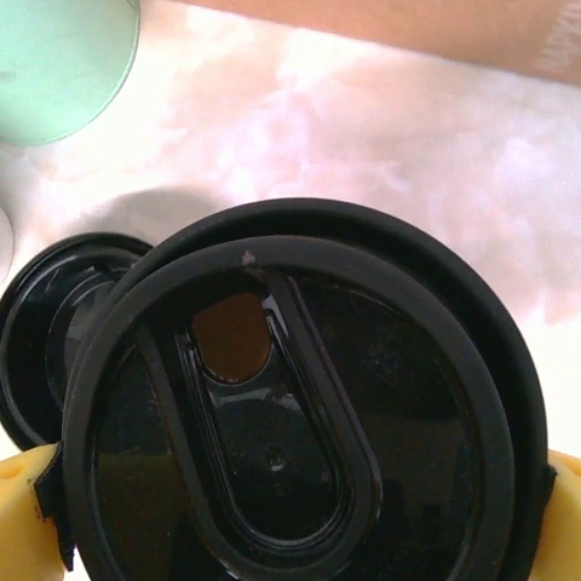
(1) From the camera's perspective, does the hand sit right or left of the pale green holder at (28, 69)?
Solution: right
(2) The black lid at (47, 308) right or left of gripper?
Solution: left
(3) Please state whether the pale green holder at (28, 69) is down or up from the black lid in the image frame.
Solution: up
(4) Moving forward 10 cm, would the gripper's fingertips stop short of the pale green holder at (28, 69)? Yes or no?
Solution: yes
